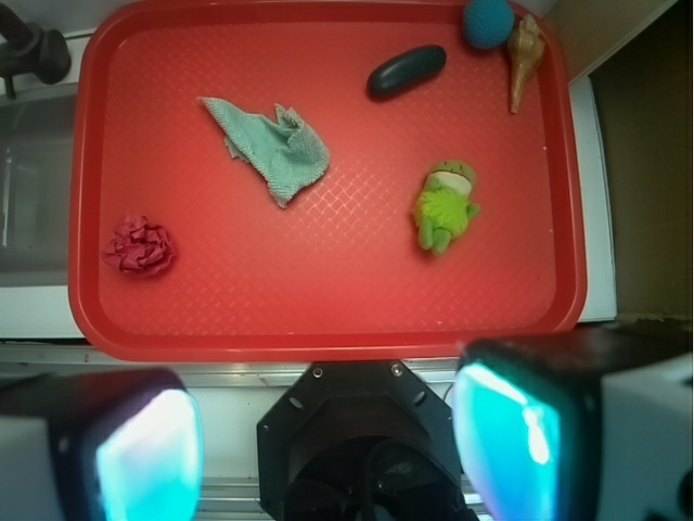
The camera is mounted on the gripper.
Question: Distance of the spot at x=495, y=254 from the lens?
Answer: The camera is 28.4 centimeters from the spot at x=495, y=254.

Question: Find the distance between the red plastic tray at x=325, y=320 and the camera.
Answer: It's about 27.8 centimeters away.

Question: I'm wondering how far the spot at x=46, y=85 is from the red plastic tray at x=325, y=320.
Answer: That's roughly 31.8 centimeters.

